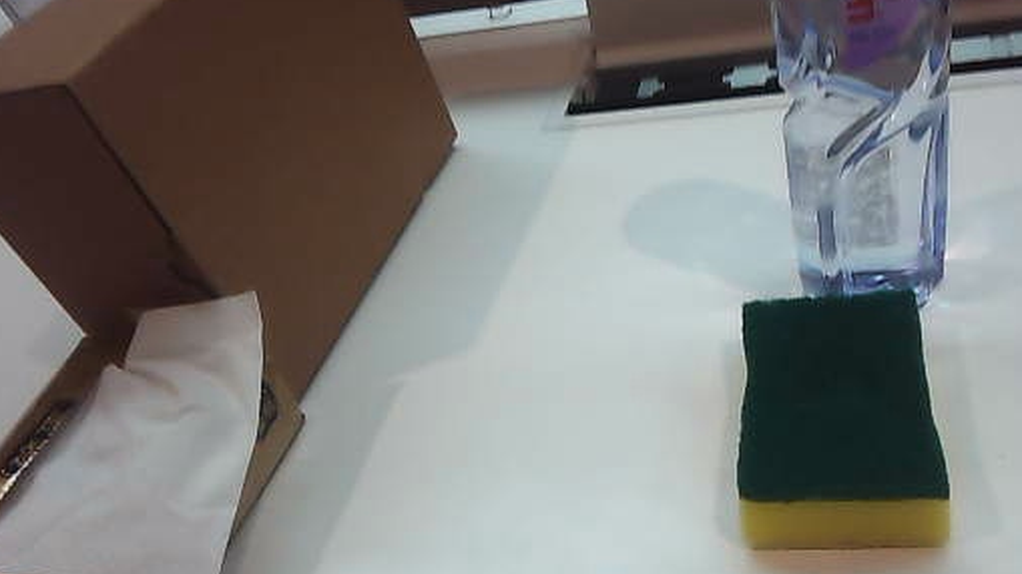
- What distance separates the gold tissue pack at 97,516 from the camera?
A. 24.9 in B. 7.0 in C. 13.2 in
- C
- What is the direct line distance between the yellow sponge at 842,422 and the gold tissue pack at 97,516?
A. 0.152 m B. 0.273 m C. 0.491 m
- B
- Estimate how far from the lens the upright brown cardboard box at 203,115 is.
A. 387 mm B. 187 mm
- A
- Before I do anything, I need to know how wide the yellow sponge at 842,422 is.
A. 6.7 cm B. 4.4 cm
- A
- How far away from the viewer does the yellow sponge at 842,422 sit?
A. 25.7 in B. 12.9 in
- B
